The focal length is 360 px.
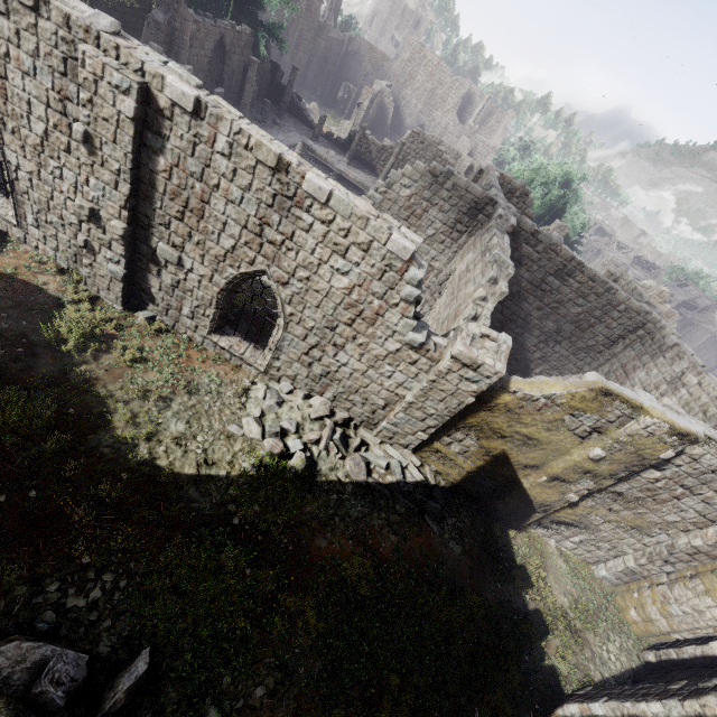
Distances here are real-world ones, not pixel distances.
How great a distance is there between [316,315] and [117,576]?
693 cm

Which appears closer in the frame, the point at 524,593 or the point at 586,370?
the point at 524,593

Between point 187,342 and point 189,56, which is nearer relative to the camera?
point 187,342

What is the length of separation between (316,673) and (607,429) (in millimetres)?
8843

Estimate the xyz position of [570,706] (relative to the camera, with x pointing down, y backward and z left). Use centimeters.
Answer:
(829, -854, -506)

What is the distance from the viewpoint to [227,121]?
24.4 ft

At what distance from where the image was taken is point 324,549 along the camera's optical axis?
889cm

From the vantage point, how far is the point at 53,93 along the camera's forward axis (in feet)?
26.1

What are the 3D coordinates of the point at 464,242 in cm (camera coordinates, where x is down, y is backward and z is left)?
(-536, -1658, -490)

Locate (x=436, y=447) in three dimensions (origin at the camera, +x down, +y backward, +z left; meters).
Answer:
(2.84, -11.41, -2.48)

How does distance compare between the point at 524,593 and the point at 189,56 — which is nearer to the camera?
the point at 524,593

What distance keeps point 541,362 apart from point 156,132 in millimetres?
19359

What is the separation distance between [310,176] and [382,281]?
2.76m

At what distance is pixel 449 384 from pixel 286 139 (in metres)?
26.1

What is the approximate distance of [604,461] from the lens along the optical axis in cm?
975

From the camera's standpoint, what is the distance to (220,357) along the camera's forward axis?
37.6 feet

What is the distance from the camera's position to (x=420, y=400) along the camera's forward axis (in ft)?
33.1

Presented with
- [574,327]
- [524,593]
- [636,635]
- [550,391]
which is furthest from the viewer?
[574,327]

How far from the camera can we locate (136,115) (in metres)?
7.56

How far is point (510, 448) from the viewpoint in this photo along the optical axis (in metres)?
10.6

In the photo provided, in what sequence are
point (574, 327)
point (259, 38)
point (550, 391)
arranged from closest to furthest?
1. point (550, 391)
2. point (574, 327)
3. point (259, 38)

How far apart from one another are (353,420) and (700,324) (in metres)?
85.6

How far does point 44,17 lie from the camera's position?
7145mm
